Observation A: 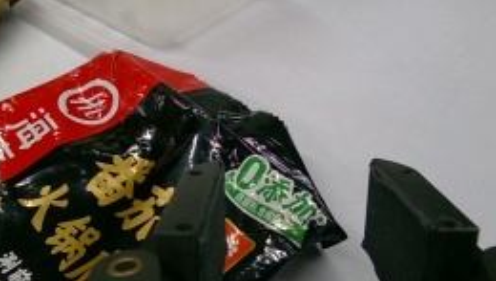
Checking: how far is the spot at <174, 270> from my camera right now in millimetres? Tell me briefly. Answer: About 73 mm from the camera.
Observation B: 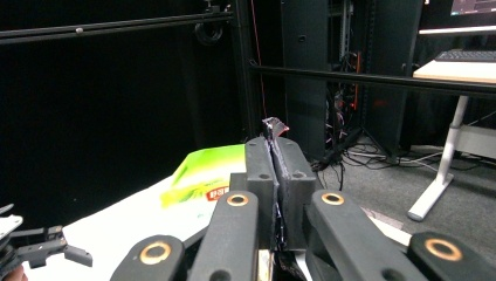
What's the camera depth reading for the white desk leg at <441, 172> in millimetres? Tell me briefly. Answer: The white desk leg at <441, 172> sits about 1432 mm away.
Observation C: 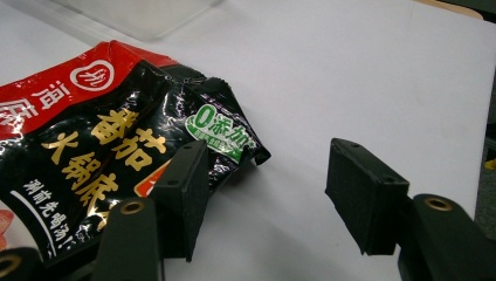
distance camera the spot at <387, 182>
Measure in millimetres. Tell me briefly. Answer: 68 mm from the camera.
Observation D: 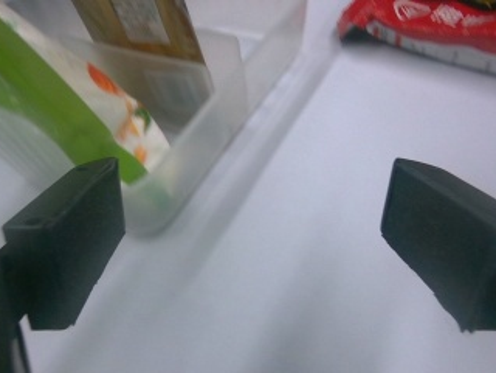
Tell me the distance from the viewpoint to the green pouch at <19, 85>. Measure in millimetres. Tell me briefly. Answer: It's about 115 mm away.
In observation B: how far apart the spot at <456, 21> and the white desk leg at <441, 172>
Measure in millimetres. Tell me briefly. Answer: The distance is about 790 mm.
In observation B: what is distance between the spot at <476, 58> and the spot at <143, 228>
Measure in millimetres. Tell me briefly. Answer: My estimate is 1386 mm.
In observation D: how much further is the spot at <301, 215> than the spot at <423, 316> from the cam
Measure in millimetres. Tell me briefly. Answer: My estimate is 39 mm.
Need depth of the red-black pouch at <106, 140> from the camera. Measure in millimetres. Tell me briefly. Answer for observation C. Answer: It's 133 mm away.
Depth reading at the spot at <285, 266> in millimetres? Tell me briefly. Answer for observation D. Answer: Roughly 173 mm from the viewpoint.
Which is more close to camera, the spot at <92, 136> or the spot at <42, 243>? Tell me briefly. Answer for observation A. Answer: It looks like the spot at <42, 243> is nearer.
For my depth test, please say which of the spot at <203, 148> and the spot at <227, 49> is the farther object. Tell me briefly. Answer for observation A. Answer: The spot at <227, 49>, I'd say.
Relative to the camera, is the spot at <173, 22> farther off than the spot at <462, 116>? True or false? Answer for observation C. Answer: True
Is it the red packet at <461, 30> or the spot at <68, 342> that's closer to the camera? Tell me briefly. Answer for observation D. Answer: I'd say the spot at <68, 342>.
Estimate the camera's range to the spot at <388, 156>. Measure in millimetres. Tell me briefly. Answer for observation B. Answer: Around 1665 mm.
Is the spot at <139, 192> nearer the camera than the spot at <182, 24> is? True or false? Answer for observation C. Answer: True
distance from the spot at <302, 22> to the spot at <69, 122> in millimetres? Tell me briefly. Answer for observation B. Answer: Approximately 1271 mm.
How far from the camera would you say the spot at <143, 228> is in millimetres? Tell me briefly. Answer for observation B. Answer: Somewhere near 473 mm.
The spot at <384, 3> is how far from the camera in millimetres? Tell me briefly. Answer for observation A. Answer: Approximately 310 mm.
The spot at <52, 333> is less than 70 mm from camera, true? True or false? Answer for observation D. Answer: False
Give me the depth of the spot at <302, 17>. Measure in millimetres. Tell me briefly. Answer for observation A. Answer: 293 mm or so.
